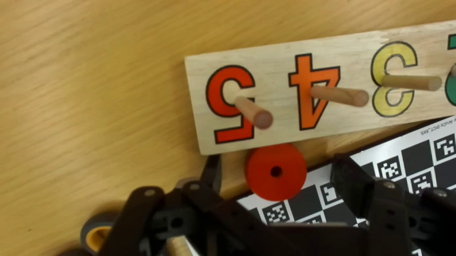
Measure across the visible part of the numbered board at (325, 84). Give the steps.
Real span: about 5.3 cm
Opposite edges: (319, 39), (333, 135)
Apparent span = sqrt((333 - 319)^2 + (135 - 39)^2) = 97 px
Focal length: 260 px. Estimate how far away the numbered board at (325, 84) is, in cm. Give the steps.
Depth = focal length * real span / apparent span = 260 * 5.3 / 97 = 14.2 cm
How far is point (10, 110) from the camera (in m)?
0.14
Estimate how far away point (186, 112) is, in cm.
14.8
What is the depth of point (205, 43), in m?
0.14
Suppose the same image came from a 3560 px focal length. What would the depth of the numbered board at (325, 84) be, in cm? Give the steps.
Depth = focal length * real span / apparent span = 3560 * 5.3 / 97 = 194.5 cm
